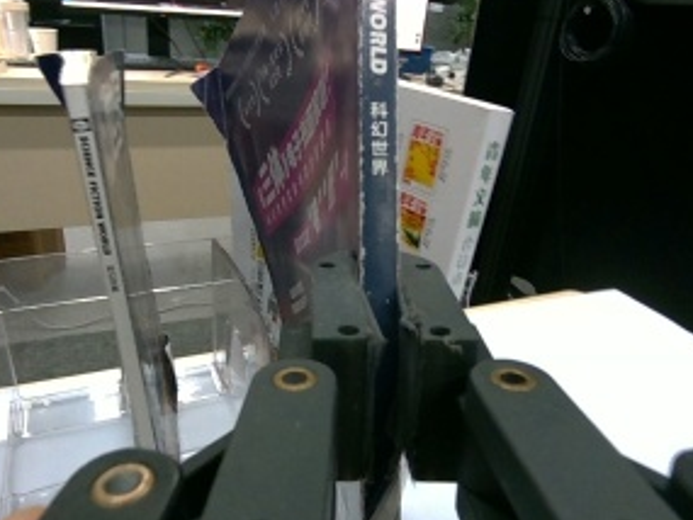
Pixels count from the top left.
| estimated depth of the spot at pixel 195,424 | 0.400 m |
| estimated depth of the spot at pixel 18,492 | 0.330 m |
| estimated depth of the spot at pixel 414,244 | 0.286 m |
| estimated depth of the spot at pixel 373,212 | 0.095 m |
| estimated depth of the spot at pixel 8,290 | 0.359 m |
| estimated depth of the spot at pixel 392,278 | 0.095 m |
